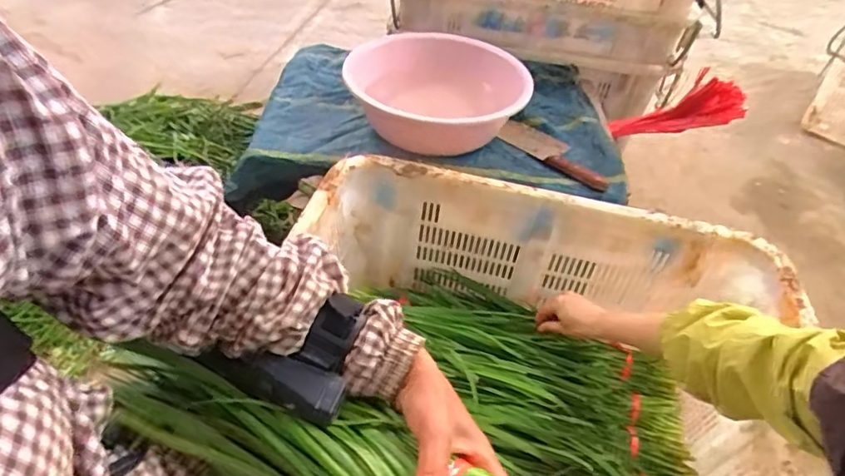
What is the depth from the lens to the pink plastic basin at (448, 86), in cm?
98.5
